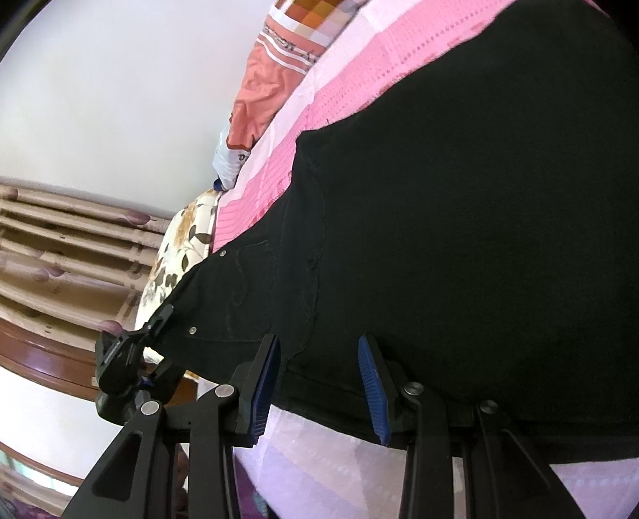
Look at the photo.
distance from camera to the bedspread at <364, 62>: 22.4 centimeters.
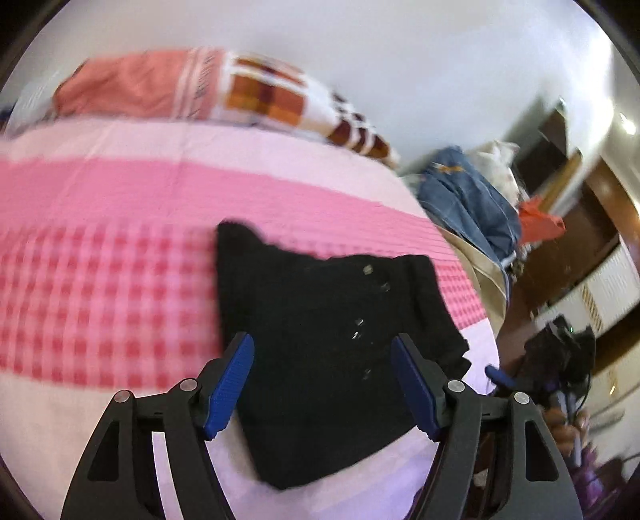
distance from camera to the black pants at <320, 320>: 24.2 centimeters.
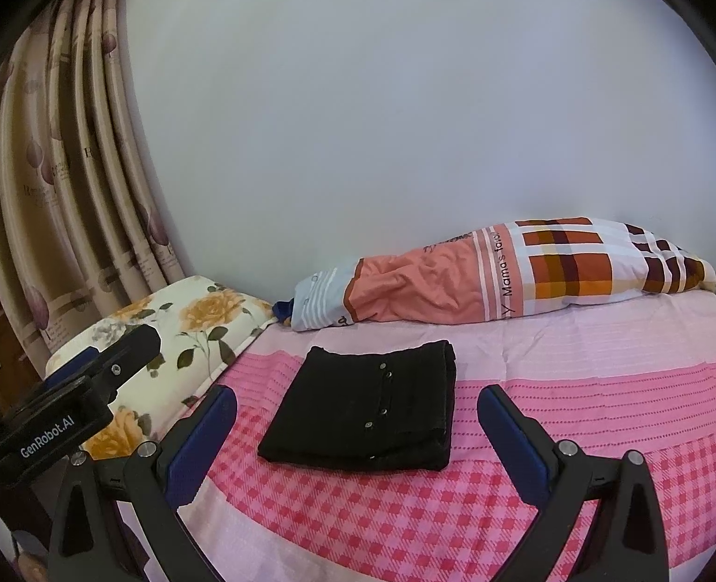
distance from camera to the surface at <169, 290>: 72.8 centimeters.
